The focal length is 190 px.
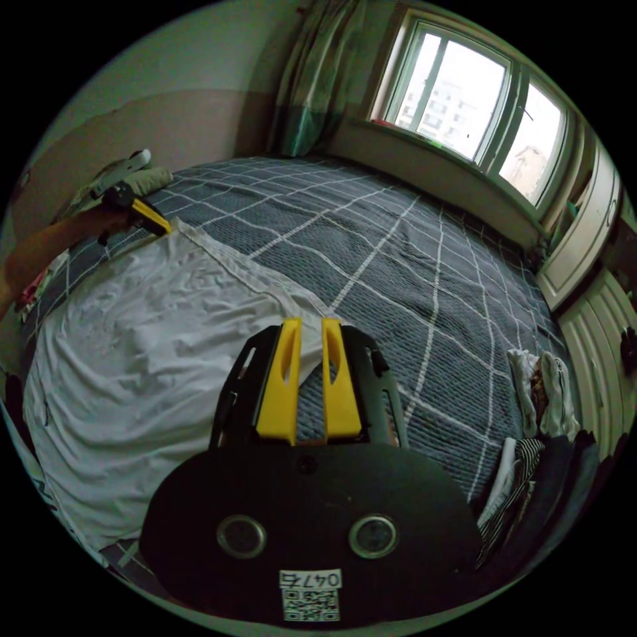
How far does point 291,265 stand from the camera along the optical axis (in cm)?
33.0

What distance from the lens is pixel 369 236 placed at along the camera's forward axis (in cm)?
45.9

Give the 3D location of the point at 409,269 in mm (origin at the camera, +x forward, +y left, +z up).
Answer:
(417, -220, 130)

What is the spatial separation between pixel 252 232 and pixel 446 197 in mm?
1334

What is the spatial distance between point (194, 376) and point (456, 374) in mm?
398

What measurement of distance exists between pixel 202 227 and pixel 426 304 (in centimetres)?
53.0

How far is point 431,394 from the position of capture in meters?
0.24

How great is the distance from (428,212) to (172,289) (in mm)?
1121

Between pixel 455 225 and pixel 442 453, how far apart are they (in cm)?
112.2

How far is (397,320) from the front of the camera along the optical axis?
12.25 inches

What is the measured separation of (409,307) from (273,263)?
0.890 ft

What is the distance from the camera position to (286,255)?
34.3 cm

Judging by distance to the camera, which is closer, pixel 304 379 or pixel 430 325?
pixel 304 379

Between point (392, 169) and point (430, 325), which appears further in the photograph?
point (392, 169)

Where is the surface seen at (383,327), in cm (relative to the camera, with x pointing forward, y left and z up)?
(29.7, -10.4, -0.8)

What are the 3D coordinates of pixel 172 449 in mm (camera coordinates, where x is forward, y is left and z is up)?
(139, 164, -141)

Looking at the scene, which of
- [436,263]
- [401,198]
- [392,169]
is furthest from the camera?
[392,169]

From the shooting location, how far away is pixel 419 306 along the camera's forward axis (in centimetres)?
34.5

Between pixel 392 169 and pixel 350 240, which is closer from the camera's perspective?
pixel 350 240

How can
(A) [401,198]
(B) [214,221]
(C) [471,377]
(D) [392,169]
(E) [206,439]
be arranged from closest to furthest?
(E) [206,439] → (C) [471,377] → (B) [214,221] → (A) [401,198] → (D) [392,169]

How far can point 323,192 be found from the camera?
596 millimetres

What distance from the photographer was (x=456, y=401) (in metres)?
0.24

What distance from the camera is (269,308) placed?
27.0 centimetres
